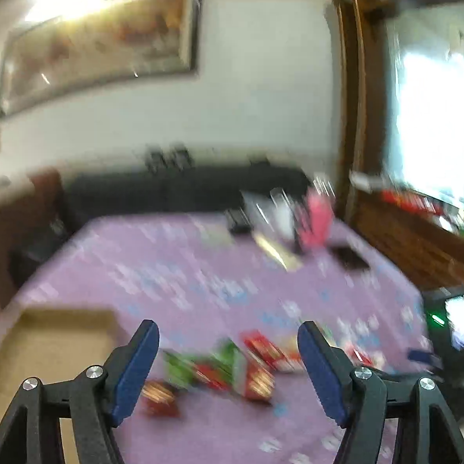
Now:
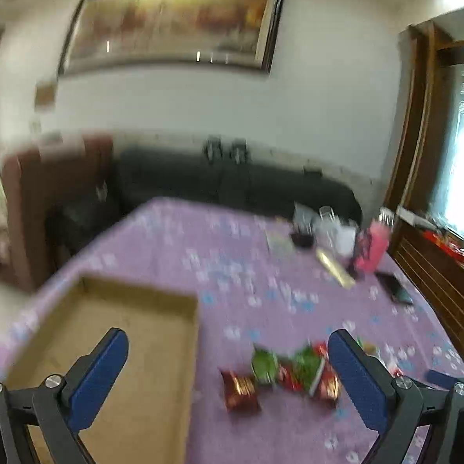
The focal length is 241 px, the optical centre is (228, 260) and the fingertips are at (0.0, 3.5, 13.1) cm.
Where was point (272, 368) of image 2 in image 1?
[185, 371]
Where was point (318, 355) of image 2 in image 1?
[245, 349]
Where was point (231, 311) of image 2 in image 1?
[156, 317]
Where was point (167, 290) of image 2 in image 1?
[88, 308]
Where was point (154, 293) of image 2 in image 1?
[80, 315]
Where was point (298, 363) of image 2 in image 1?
[217, 361]
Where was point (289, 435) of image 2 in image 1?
[220, 439]
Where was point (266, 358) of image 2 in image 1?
[177, 362]
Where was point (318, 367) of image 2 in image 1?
[235, 363]
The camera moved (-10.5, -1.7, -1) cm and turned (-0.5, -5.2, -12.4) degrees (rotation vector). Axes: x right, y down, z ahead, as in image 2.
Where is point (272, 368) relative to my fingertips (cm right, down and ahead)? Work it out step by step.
In image 1: (185, 371)
Lens distortion: too large to triangulate
Depth ≈ 27.1 cm
Right of the camera ≈ 5.4 cm
Down from the camera ≈ 13.2 cm
Offset = (right, down, depth) − fingertips = (5.4, 13.2, 27.1) − (0.0, 3.5, 13.1) = (5.4, 9.7, 14.0) cm
Between the fingers? no
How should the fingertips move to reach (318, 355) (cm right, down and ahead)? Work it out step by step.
In image 1: (245, 349)
Lens distortion: too large to triangulate
Depth ≈ 28.5 cm
Right of the camera ≈ 12.0 cm
Down from the camera ≈ 12.6 cm
Offset = (right, down, depth) − fingertips = (12.0, 12.6, 28.5) − (0.0, 3.5, 13.1) = (12.0, 9.1, 15.4) cm
Between the fingers? no
